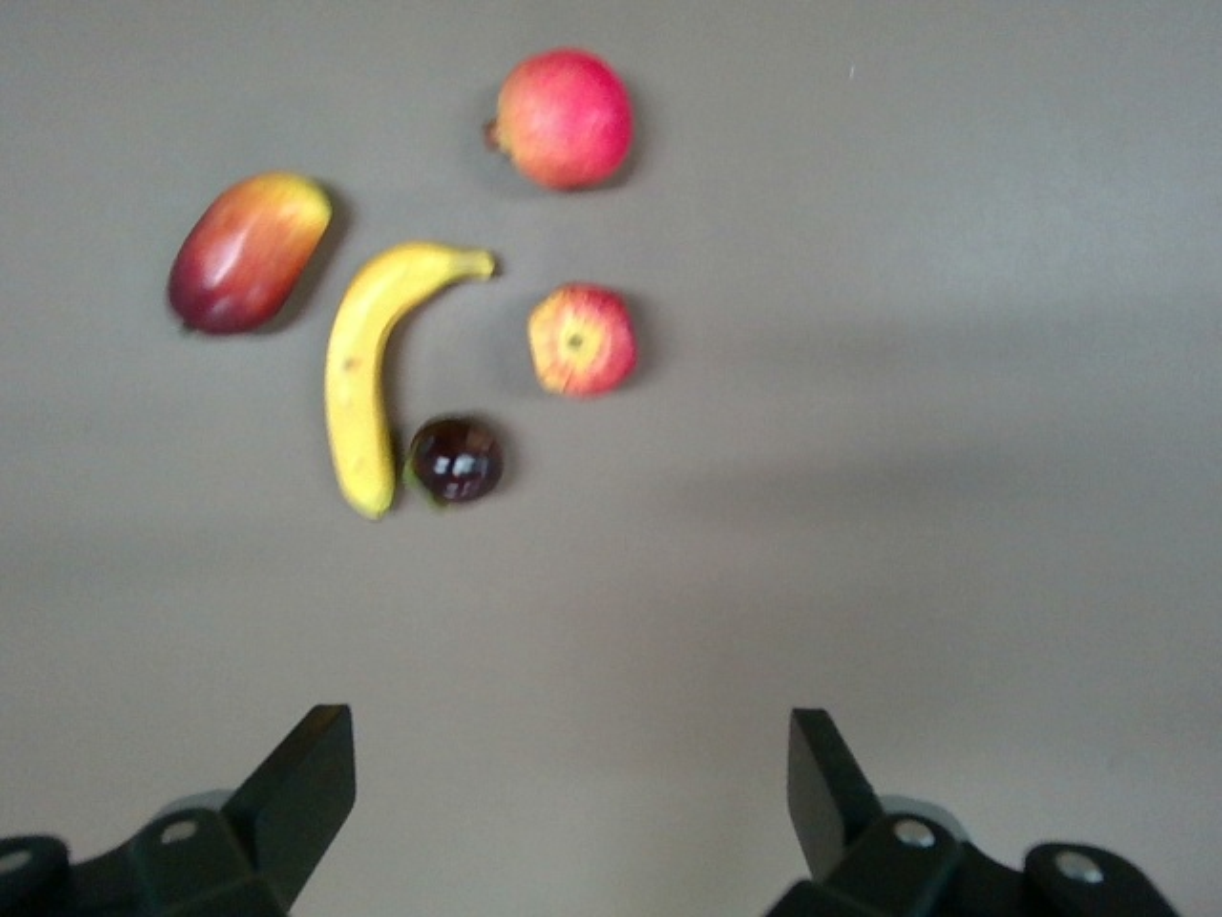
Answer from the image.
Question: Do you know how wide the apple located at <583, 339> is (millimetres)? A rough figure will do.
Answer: 63 mm.

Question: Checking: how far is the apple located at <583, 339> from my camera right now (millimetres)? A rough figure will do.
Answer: 438 mm.

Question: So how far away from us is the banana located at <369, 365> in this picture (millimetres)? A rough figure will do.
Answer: 474 mm.

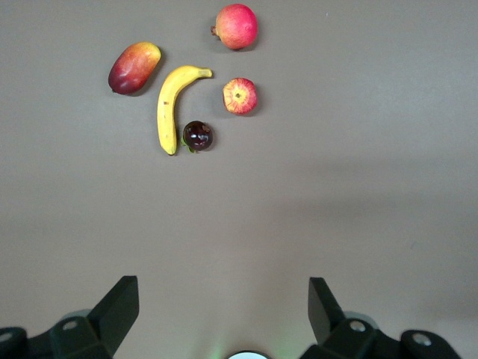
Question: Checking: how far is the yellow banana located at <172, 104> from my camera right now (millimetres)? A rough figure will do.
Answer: 582 mm.

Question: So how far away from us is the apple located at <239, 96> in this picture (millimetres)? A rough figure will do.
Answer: 545 mm.

